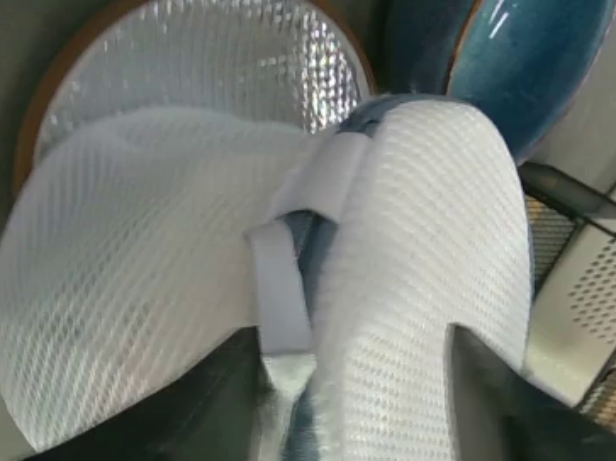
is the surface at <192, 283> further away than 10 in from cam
no
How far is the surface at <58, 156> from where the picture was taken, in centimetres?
Estimated at 21.3 cm.
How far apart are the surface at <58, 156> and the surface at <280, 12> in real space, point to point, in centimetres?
It's about 11.2 cm.
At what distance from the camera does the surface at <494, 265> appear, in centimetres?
I'd estimate 20.4 cm.
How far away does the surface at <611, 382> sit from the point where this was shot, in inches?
Its depth is about 15.0 in.
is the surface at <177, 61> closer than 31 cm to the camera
yes
